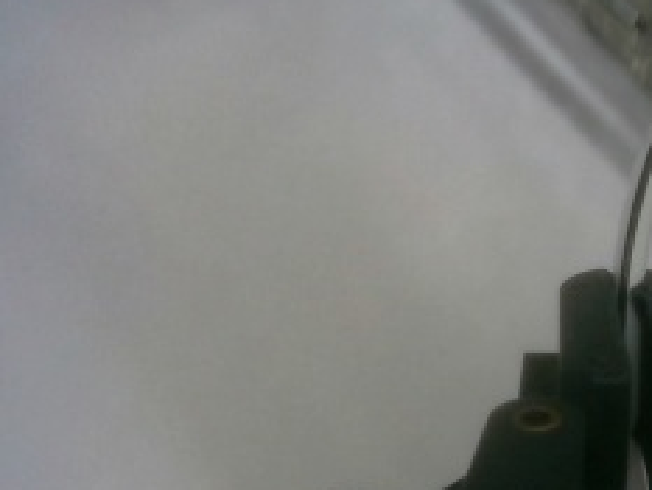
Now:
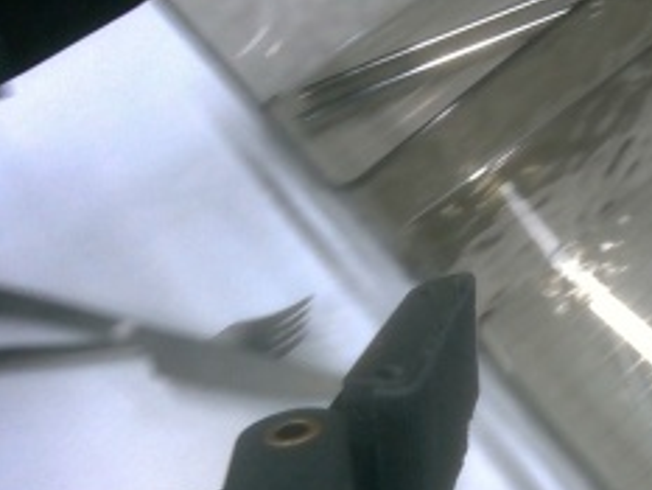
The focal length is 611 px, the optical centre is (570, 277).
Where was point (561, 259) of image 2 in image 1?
out of view
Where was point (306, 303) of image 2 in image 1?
out of view
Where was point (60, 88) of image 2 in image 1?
out of view
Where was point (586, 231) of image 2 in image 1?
out of view
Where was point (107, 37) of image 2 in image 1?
out of view
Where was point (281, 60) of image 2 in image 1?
out of view
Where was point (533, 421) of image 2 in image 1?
out of view
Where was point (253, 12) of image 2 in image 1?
out of view
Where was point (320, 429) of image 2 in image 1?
on the gripper
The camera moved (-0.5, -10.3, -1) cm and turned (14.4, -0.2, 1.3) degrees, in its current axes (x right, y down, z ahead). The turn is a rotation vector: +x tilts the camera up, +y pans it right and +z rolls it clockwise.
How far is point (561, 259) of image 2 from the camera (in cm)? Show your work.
In image 1: out of view, so can't triangulate
Depth by eye ≈ 25.9 cm
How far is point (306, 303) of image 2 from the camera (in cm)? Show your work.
In image 1: out of view, so can't triangulate
Depth by eye ≈ 26.7 cm
